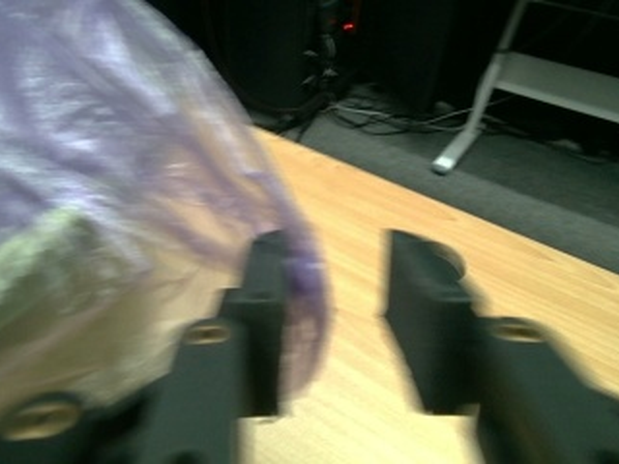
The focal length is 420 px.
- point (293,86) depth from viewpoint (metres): 1.65
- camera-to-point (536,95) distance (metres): 1.71
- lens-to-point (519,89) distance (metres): 1.72
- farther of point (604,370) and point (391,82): point (391,82)
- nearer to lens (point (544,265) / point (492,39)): point (544,265)
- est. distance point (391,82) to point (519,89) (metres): 0.52
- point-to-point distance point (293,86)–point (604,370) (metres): 1.53
